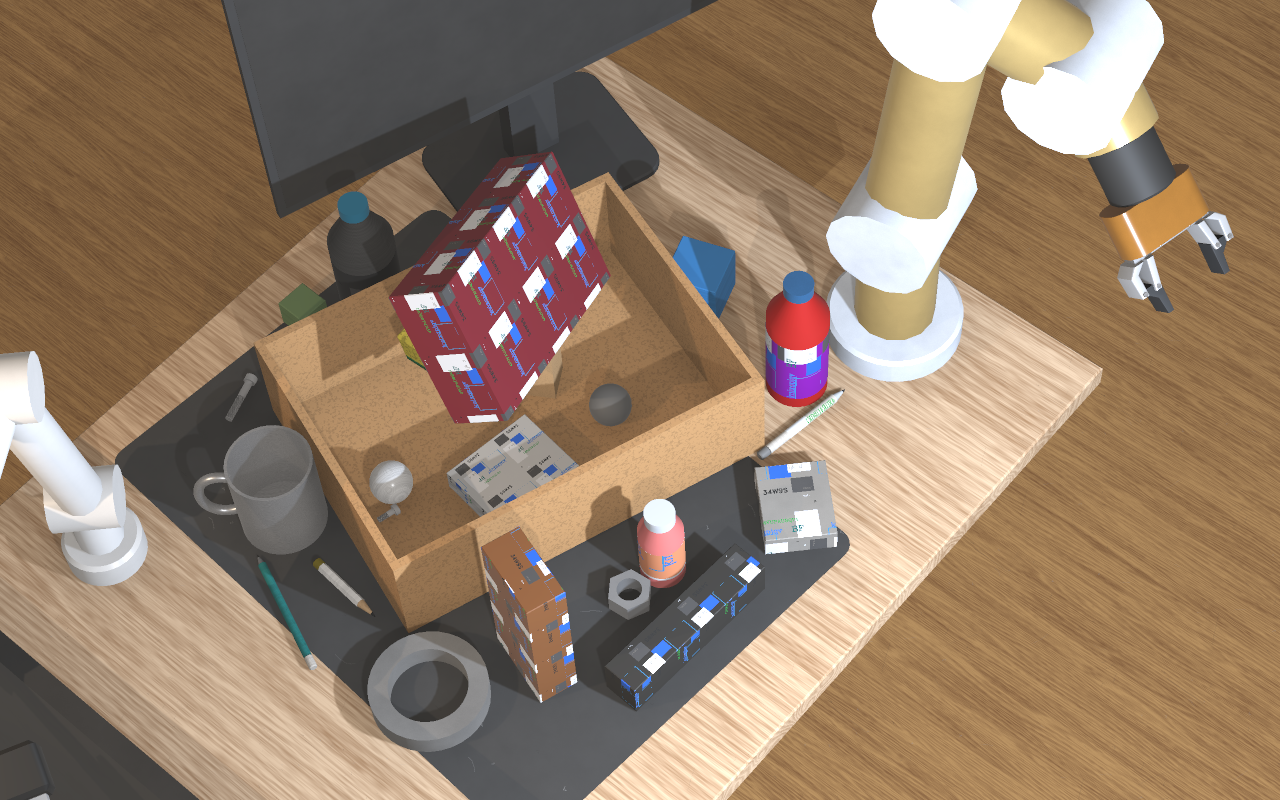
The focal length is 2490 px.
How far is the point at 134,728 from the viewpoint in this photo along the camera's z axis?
233.9cm

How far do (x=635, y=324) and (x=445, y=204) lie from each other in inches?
10.35

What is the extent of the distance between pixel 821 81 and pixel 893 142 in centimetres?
167.0

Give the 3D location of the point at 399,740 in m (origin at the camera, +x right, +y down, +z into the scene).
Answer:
(-0.223, 0.315, 2.306)

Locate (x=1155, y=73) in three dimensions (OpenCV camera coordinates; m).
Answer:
(0.804, -0.509, 3.886)

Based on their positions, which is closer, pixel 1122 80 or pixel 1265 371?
pixel 1122 80

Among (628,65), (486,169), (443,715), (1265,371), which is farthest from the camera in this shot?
(628,65)

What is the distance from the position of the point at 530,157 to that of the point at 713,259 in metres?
0.232

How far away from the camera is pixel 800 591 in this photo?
2391 millimetres

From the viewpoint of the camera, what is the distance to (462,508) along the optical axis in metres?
2.454

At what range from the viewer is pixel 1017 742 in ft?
10.713

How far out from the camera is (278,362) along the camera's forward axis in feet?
8.073

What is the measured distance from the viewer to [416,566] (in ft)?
7.541

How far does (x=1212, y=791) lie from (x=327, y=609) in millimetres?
1356

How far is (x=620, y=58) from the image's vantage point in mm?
3948

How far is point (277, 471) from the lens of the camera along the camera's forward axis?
8.079 ft

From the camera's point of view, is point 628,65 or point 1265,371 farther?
point 628,65

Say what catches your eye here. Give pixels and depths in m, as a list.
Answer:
- box (685,627): 2.325 m
